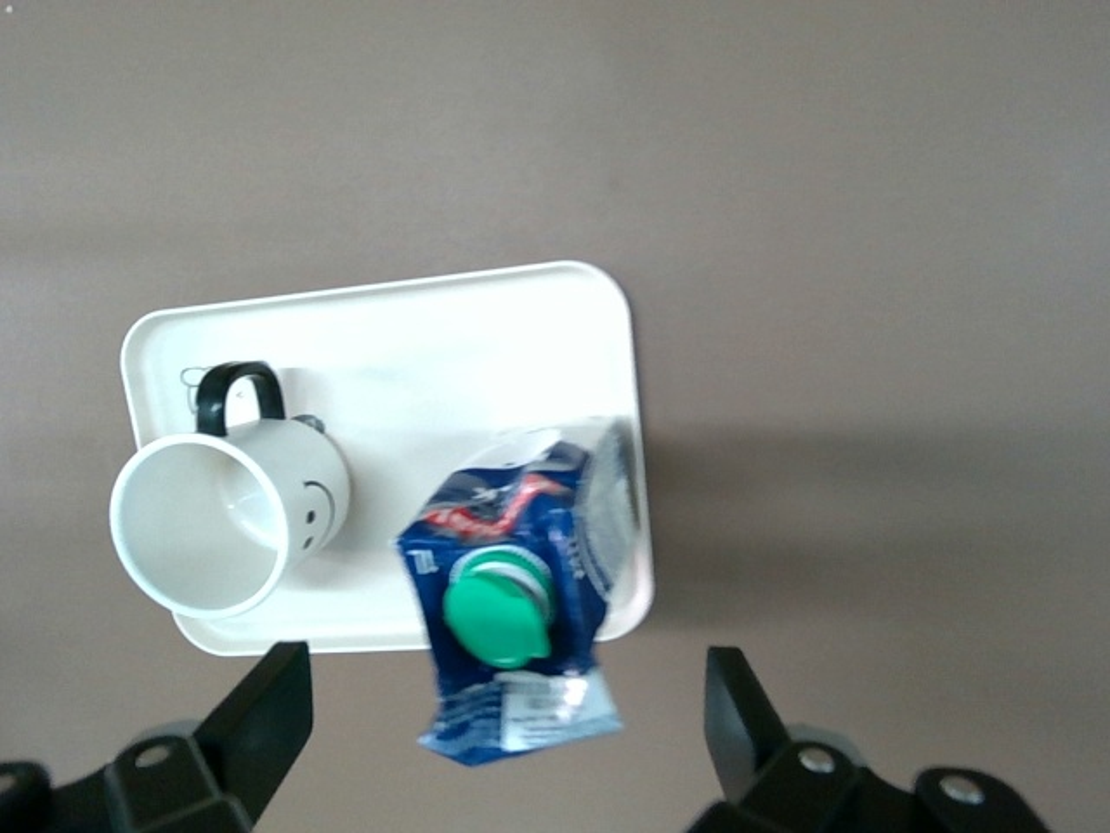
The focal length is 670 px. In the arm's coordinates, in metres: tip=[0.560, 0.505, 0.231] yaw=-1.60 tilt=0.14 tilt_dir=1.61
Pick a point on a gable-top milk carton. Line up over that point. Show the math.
Gable-top milk carton: at (512, 590)
Where the gripper would land: (534, 614)
Error right in the image ≈ -0.006 m
Error up in the image ≈ 0.007 m
Image right, in the arm's axes = (cos(yaw), sin(yaw)) = (cos(-1.60), sin(-1.60)) = (-0.029, -1.000)
Image up, in the arm's axes = (-sin(yaw), cos(yaw)) = (1.000, -0.029)
Move = error right · image right + error up · image up = -0.006 · (-0.029, -1.000) + 0.007 · (1.000, -0.029) = (0.007, 0.006) m
Goal = tip + move = (0.560, 0.505) + (0.007, 0.006) = (0.567, 0.511) m
Length of the move = √(0.007² + 0.006²) = 0.009 m
Already lined up (within 0.02 m)? 0.009 < 0.02, so yes
